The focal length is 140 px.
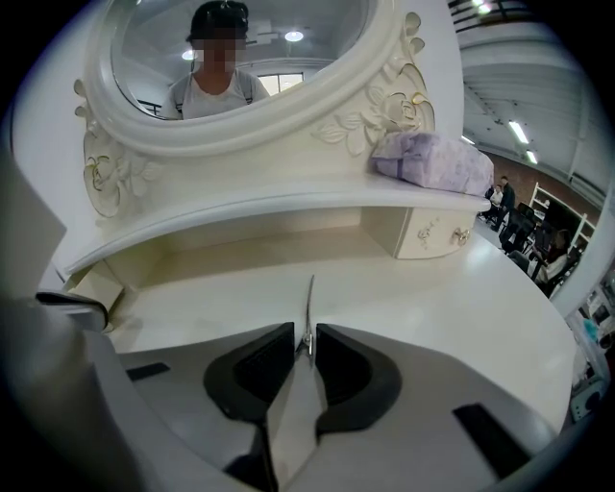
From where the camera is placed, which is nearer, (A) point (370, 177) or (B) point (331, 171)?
(A) point (370, 177)

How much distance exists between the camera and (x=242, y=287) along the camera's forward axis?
14.9cm

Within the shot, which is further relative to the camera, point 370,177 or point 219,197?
point 370,177

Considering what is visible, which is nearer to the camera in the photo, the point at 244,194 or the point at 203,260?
the point at 244,194

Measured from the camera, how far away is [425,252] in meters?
0.158

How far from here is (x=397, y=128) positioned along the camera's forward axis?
15.2 centimetres

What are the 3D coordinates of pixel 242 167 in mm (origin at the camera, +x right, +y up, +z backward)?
(-88, 115, -172)

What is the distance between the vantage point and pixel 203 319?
0.116m

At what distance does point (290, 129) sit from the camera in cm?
14.8

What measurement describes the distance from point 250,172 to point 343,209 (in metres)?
0.153

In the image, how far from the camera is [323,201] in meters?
0.103

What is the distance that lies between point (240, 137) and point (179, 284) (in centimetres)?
20.3

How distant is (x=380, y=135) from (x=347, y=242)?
0.556 feet

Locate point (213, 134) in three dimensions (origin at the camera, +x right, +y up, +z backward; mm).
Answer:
(-114, 144, -129)

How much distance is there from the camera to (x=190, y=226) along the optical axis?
0.094 m

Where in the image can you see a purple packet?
(437,160)

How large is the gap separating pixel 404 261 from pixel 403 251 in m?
0.015

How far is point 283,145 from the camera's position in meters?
0.166
